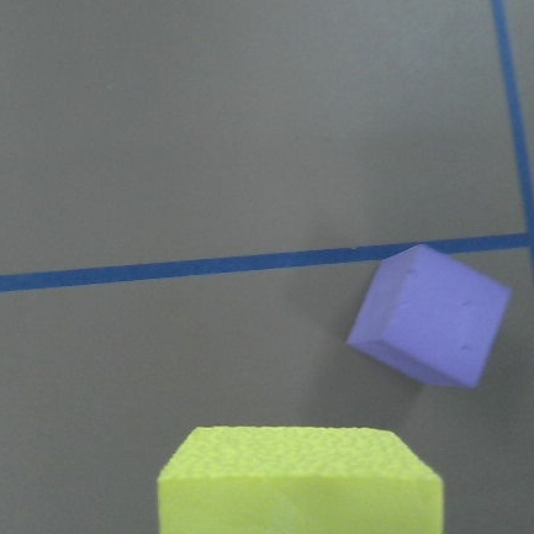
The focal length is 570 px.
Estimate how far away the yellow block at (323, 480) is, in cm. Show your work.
Real span ≈ 4.8 cm
Endpoints: (158, 480), (440, 480)
Apparent span = 440 - 158 = 282 px
Depth = focal length · real span / apparent span = 570 · 4.8 / 282 = 9.7 cm
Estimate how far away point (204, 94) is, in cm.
38.6
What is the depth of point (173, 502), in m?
0.098
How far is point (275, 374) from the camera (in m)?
0.364
